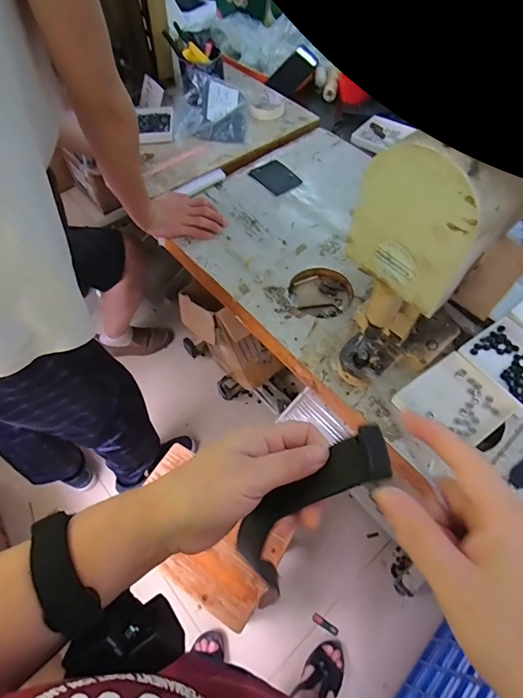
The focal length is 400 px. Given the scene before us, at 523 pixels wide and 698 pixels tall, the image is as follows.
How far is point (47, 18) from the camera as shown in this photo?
0.423 m

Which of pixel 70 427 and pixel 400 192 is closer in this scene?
pixel 400 192

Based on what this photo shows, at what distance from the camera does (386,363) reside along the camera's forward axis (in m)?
0.624

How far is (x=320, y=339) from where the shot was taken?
67.6cm

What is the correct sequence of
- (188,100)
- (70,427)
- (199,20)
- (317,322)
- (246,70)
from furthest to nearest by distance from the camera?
1. (199,20)
2. (246,70)
3. (188,100)
4. (70,427)
5. (317,322)

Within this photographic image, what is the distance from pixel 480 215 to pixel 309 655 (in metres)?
1.140

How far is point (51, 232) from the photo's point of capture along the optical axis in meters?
0.529

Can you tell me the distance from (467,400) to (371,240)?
33.9 centimetres

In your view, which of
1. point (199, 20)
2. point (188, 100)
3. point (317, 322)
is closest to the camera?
point (317, 322)

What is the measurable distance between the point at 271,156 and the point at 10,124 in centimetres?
64.1

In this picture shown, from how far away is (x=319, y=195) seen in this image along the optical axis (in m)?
0.871

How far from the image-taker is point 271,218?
0.836 metres

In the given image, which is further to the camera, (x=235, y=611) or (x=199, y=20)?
(x=199, y=20)

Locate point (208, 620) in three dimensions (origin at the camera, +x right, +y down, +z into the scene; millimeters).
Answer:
(-142, 724, 1072)

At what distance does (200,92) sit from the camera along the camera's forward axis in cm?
100.8

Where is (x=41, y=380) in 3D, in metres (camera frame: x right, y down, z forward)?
(-0.334, 0.047, 0.609)

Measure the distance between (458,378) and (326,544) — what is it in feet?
2.446

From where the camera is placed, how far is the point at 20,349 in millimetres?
548

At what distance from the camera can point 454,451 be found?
0.210 m

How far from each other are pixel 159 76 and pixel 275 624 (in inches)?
59.44

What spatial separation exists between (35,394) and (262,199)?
579mm

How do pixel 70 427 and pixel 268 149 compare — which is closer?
pixel 70 427

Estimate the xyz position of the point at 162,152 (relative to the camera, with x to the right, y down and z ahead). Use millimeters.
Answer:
(-227, -453, 928)
